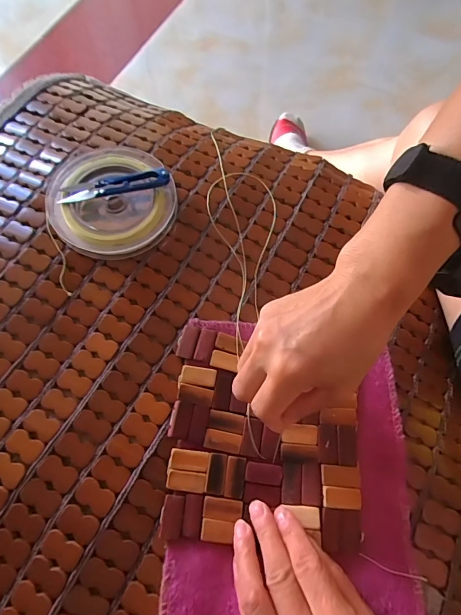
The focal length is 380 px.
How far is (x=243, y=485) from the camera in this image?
278 mm

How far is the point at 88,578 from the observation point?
25.1 centimetres

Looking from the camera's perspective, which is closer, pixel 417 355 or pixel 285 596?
pixel 285 596

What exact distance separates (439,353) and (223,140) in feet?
1.033

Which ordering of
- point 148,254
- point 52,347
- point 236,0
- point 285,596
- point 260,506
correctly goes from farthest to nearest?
point 236,0 → point 148,254 → point 52,347 → point 260,506 → point 285,596

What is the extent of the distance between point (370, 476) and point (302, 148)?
0.646m

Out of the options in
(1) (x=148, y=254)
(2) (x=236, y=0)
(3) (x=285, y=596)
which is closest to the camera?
(3) (x=285, y=596)

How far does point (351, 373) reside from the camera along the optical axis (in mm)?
228

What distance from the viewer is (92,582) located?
25.1cm

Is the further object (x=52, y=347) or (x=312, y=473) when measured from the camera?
(x=52, y=347)

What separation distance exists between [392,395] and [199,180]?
0.879 feet

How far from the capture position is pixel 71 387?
0.303 metres

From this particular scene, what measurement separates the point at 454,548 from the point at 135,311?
1.000 ft

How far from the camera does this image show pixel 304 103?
3.012ft

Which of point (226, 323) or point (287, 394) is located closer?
point (287, 394)

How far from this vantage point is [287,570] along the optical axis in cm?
23.0

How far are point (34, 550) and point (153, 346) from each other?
0.161 metres

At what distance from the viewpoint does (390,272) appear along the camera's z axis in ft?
0.725

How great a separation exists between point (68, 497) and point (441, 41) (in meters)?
1.272

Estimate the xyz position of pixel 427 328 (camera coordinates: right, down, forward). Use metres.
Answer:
(0.184, 0.020, 0.349)

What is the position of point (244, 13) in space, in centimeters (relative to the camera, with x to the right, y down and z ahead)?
(3.7, -79.7, 101.9)

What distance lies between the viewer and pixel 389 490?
0.281 m

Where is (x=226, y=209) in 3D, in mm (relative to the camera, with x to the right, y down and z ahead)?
(-4, -96, 365)
